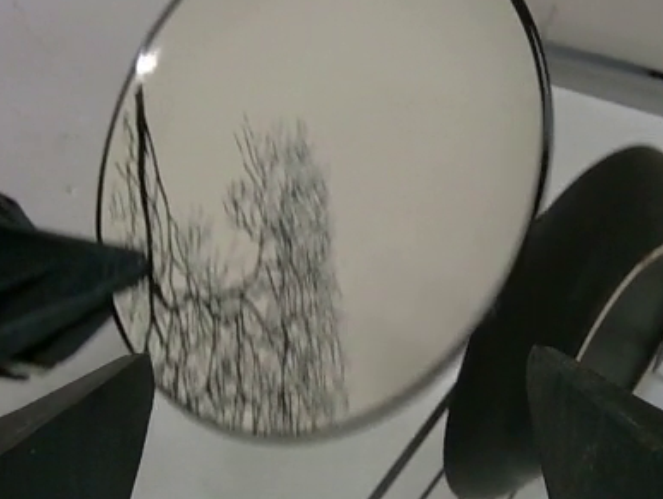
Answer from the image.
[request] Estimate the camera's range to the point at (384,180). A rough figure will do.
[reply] about 0.24 meters
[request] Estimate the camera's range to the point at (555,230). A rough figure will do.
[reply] about 0.29 meters
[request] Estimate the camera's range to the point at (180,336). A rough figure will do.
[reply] about 0.29 meters
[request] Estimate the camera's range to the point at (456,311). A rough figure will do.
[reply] about 0.21 meters
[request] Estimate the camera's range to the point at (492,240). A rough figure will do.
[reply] about 0.21 meters
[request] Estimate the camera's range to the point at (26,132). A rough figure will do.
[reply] about 0.59 meters
